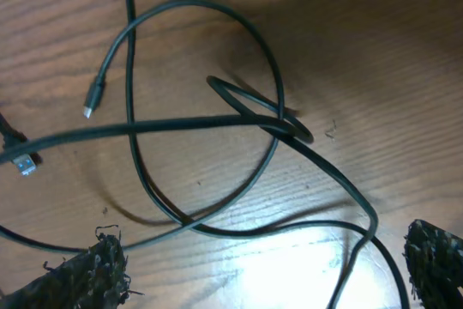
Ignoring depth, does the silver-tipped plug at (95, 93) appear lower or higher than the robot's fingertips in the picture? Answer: In the picture, the silver-tipped plug at (95, 93) appears higher than the robot's fingertips.
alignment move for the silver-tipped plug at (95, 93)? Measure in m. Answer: Translate 0.129 m left and 0.023 m up.
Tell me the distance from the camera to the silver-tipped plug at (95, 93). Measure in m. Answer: Roughly 0.218 m.
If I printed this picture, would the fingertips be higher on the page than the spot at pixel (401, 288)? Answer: Yes.
